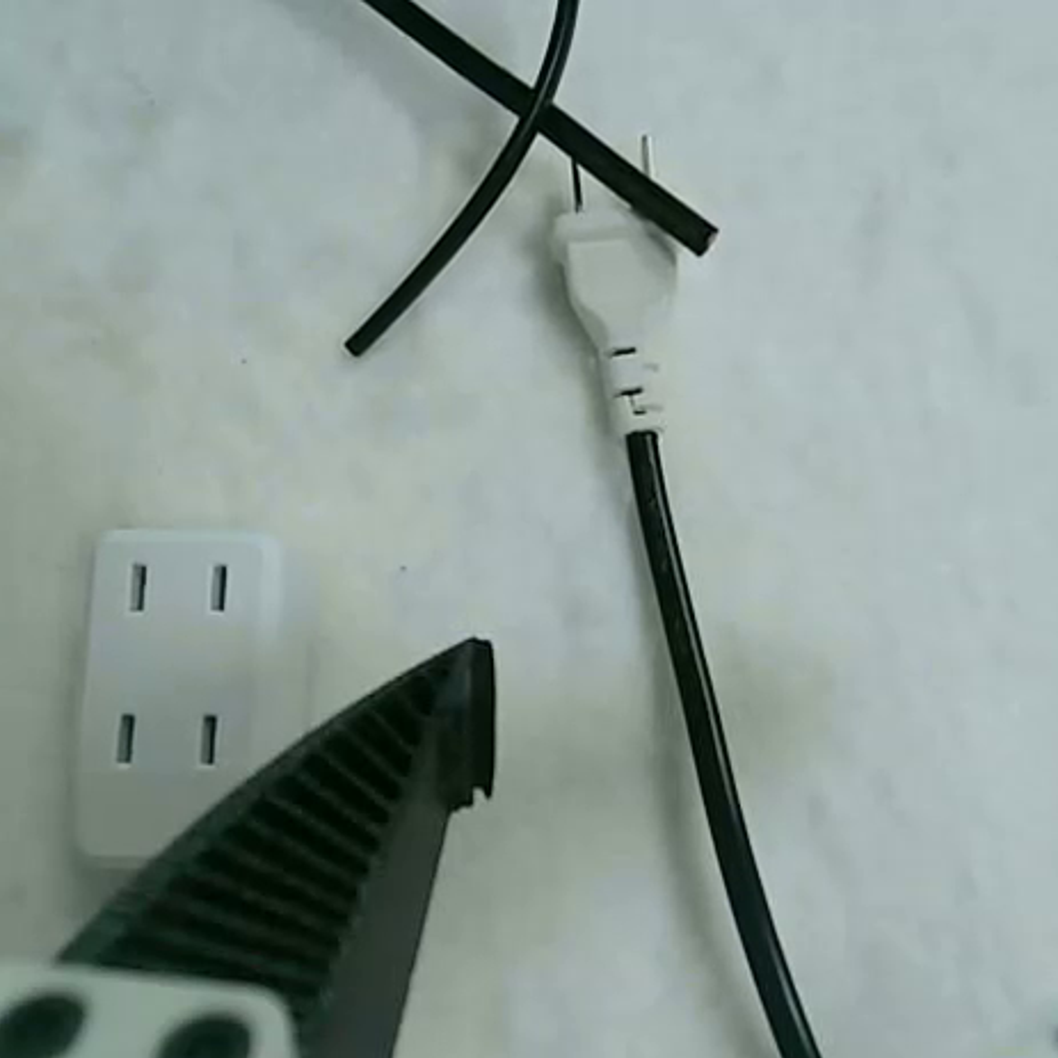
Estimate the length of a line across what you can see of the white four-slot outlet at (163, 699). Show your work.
Real size: about 3.3 cm
Opposite edges: (76, 699), (307, 699)
Size in the image = 307 - 76 = 231 px
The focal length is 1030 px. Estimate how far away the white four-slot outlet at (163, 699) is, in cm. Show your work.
Depth = focal length * real size / size in the image = 1030 * 3.3 / 231 = 14.7 cm
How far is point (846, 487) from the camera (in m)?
0.174
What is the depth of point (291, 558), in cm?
15.9
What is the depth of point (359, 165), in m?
0.193
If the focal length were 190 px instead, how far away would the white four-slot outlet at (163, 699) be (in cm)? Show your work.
Depth = focal length * real size / size in the image = 190 * 3.3 / 231 = 2.7 cm
